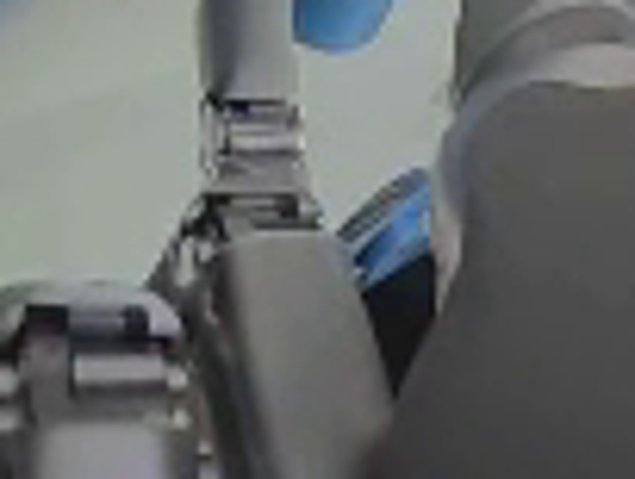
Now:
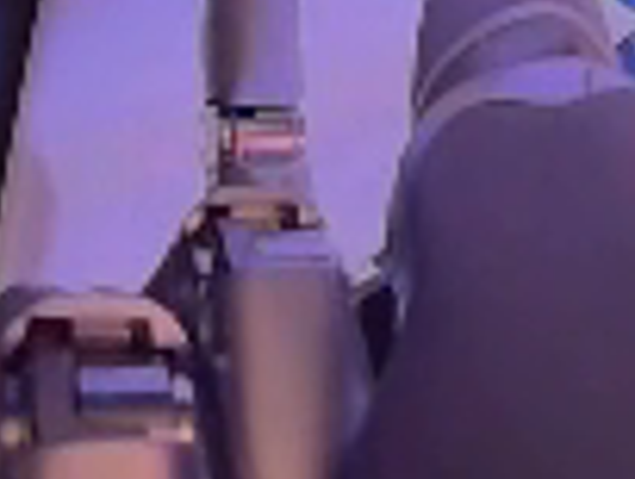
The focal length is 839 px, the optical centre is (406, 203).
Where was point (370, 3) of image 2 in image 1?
out of view
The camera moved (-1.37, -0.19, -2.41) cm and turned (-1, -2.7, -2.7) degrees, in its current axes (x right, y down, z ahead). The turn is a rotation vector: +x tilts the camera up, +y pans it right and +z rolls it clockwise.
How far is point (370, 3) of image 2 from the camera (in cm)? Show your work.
Match in image 1: out of view, so can't triangulate
Depth by eye: about 20.4 cm
